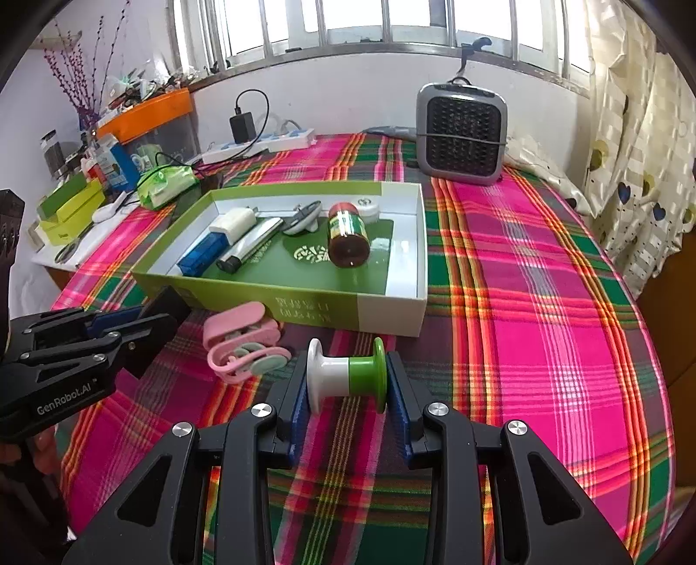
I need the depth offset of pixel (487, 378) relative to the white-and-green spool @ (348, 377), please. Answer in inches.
1.3 inches

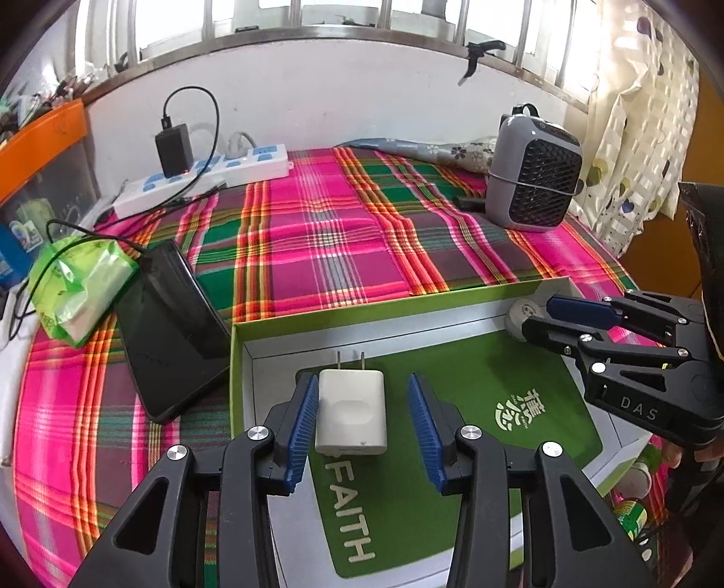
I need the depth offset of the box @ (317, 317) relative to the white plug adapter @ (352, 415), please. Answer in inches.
0.8 inches

